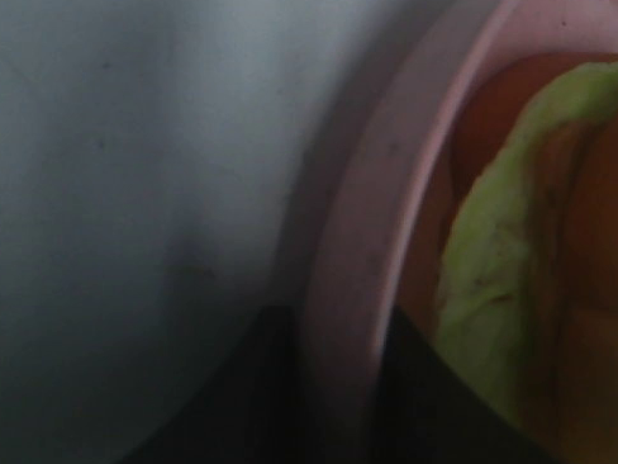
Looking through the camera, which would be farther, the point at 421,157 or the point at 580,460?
the point at 580,460

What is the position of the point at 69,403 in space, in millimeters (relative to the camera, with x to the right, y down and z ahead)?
(-38, 27, 105)

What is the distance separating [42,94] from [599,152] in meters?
0.10

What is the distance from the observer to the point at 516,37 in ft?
0.46

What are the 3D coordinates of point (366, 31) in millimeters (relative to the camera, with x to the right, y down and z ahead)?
(12, -43, 134)

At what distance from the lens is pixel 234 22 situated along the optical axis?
0.12 metres

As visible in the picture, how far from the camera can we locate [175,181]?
11.2cm

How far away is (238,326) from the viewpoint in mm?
123

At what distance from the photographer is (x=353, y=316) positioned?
0.09 m

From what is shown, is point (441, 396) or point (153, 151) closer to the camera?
point (441, 396)

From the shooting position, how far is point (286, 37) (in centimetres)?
12.2

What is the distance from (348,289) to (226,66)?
0.05m

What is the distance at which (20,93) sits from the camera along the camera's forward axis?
0.10m

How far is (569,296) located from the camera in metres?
0.12

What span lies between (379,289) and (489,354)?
1.89 inches

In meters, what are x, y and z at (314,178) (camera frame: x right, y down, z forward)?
(0.001, -0.011, 0.130)

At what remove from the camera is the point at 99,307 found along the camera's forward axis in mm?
106

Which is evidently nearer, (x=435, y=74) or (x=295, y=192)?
(x=435, y=74)

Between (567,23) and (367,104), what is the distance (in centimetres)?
5.5

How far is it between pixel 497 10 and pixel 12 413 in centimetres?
9.7
